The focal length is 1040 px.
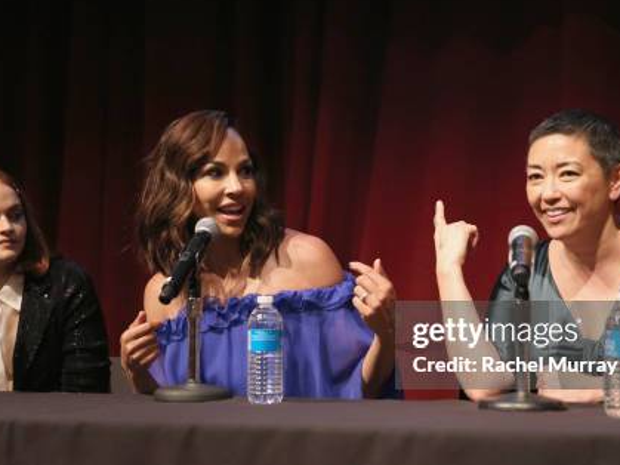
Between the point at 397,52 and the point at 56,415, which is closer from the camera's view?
the point at 56,415

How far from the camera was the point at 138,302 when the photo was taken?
14.6ft

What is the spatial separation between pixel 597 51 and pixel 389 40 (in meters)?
0.78

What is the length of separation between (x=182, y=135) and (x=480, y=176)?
59.4 inches

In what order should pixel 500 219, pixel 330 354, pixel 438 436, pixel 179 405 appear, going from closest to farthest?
1. pixel 438 436
2. pixel 179 405
3. pixel 330 354
4. pixel 500 219

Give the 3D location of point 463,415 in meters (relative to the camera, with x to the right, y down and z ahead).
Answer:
(0.27, 0.32, 1.83)

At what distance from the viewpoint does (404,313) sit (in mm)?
2056

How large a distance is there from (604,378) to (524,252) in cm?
27

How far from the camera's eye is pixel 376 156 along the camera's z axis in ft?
13.1

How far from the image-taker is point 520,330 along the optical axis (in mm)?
1928

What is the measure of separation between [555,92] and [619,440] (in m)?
2.43

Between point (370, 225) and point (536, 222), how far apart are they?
0.63 meters

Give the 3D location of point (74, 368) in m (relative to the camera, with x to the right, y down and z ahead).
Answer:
(-0.67, 0.39, 2.95)

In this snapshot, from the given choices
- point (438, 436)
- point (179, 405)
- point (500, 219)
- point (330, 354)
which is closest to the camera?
point (438, 436)

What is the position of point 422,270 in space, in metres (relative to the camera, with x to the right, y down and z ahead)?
(0.43, 0.15, 3.98)

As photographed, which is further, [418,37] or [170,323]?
[418,37]

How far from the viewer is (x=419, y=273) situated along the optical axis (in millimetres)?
3983

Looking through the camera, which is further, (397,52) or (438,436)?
(397,52)

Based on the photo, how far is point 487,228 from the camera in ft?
12.8

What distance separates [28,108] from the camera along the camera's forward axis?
462 centimetres

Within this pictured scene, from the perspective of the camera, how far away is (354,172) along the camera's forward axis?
4.08 metres

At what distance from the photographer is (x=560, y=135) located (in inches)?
94.8

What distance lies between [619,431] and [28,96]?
3.60 m
